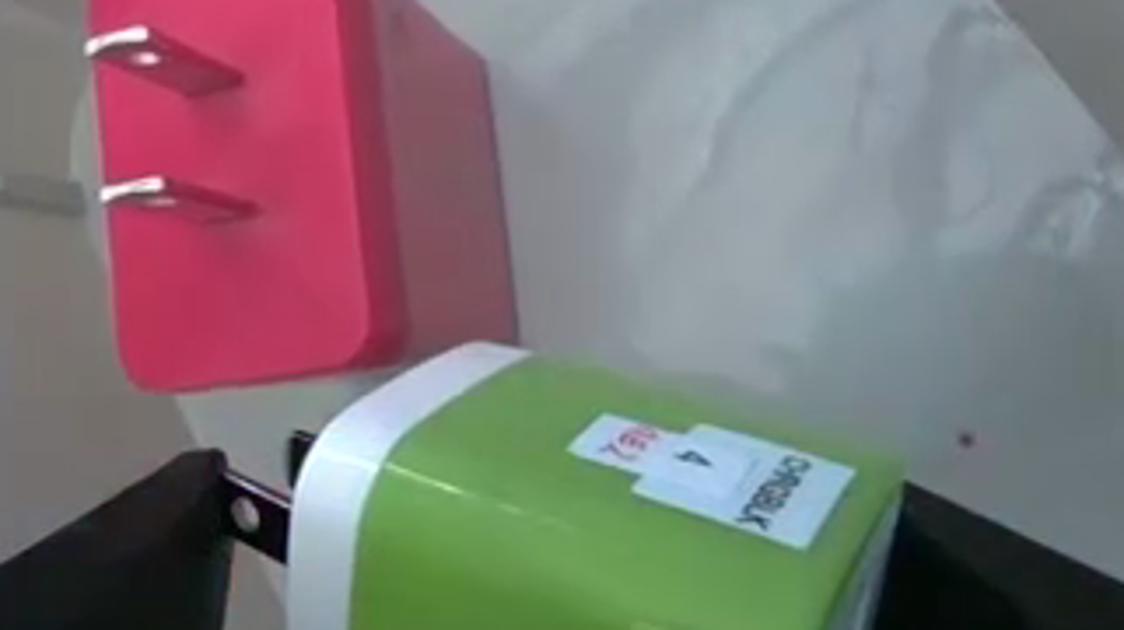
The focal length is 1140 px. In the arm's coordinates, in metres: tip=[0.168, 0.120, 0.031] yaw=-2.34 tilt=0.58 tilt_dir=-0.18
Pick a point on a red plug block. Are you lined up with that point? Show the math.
Red plug block: at (250, 148)
Where the gripper would land: (521, 507)
Gap right in the picture ~ -0.023 m
Gap up in the picture ~ 0.036 m
Picture right, in the arm's axes = (cos(yaw), sin(yaw)) = (cos(-2.34), sin(-2.34)) = (-0.696, -0.718)
Picture up, in the arm's axes = (-sin(yaw), cos(yaw)) = (0.718, -0.696)
Move = gap right * picture right + gap up * picture up = -0.023 * (-0.696, -0.718) + 0.036 * (0.718, -0.696) = (0.042, -0.009) m
New position = tip + move = (0.168, 0.120) + (0.042, -0.009) = (0.210, 0.111) m
Distance to move = sqrt(0.042**2 + (-0.009)**2) = 0.043 m
Lined up (within 0.02 m)? 0.043 >= 0.02, so no
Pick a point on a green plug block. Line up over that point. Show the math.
Green plug block: at (579, 586)
Where the gripper would land: (521, 507)
Gap right in the picture ~ 0.014 m
Gap up in the picture ~ -0.003 m
Picture right, in the arm's axes = (cos(yaw), sin(yaw)) = (cos(-2.34), sin(-2.34)) = (-0.696, -0.718)
Picture up, in the arm's axes = (-sin(yaw), cos(yaw)) = (0.718, -0.696)
Move = gap right * picture right + gap up * picture up = 0.014 * (-0.696, -0.718) + (-0.003) * (0.718, -0.696) = (-0.012, -0.008) m
New position = tip + move = (0.168, 0.120) + (-0.012, -0.008) = (0.156, 0.112) m
Distance to move = sqrt((-0.012)**2 + (-0.008)**2) = 0.014 m
Lined up to begin with (within 0.02 m)? 0.014 < 0.02, so yes
